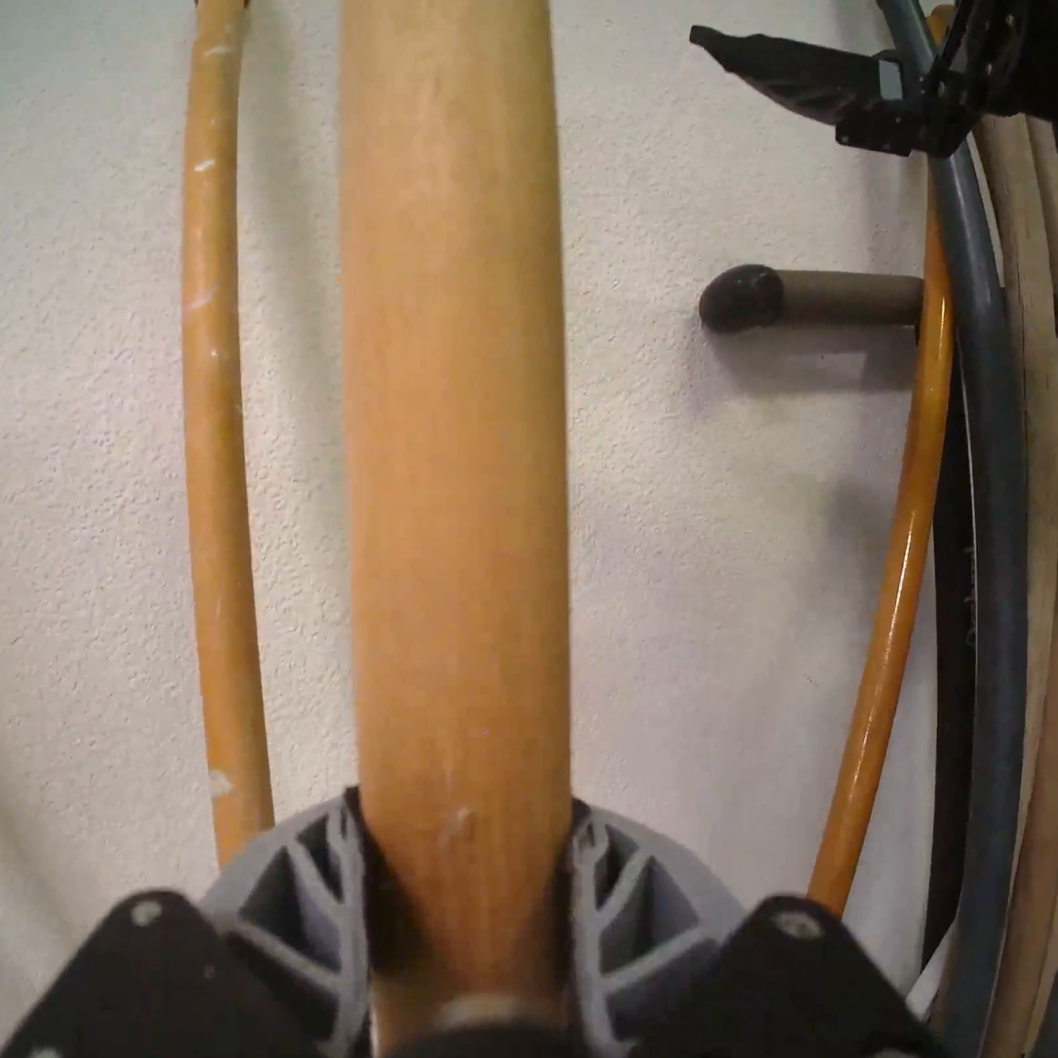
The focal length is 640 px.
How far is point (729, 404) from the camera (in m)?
0.407
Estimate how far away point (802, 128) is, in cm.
39.1
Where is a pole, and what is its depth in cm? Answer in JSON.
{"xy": [446, 424], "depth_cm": 9.1}
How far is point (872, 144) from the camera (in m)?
0.221
